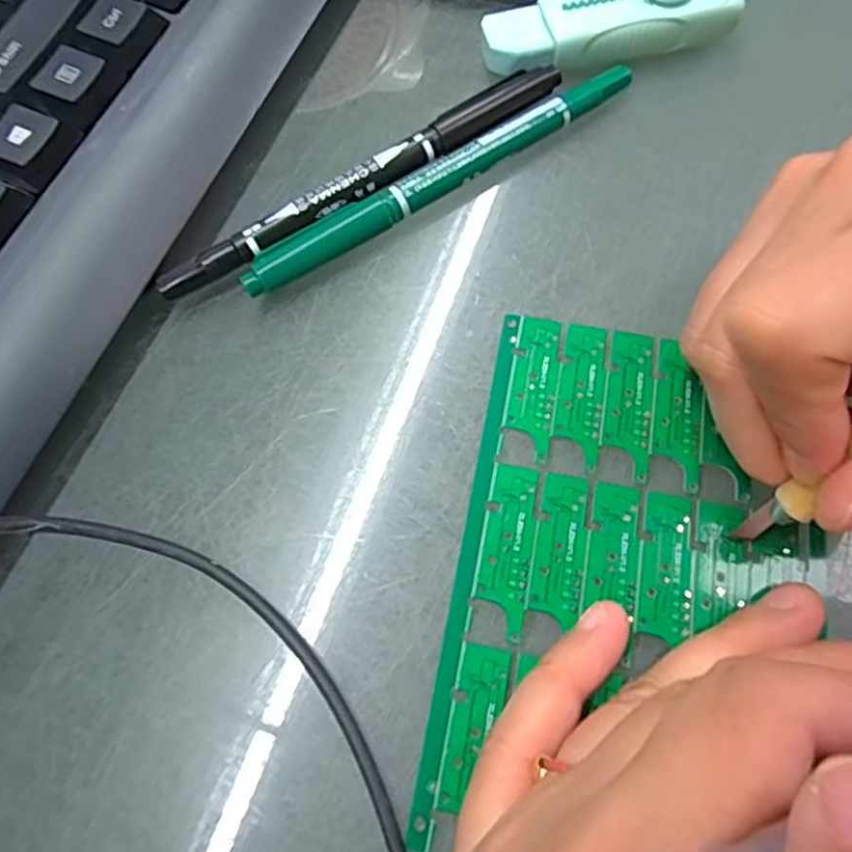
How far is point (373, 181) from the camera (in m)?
0.204
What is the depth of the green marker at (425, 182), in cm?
20.9
